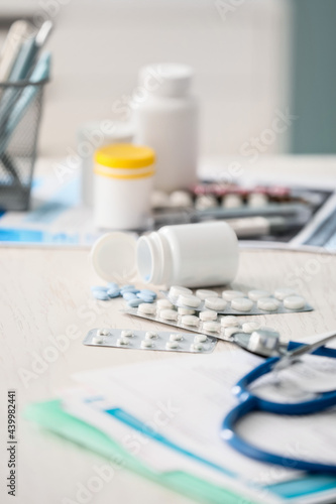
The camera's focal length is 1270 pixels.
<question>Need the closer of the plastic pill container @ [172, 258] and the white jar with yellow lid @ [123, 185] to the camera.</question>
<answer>The plastic pill container</answer>
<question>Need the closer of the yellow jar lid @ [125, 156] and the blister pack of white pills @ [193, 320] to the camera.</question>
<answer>The blister pack of white pills</answer>
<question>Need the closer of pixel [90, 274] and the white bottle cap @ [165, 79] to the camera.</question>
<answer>Pixel [90, 274]</answer>
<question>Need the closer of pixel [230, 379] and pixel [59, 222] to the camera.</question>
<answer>Pixel [230, 379]</answer>
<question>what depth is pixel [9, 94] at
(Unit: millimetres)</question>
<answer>985 millimetres</answer>
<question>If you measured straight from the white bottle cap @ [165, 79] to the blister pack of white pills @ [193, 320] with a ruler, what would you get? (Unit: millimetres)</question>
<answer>304 millimetres</answer>
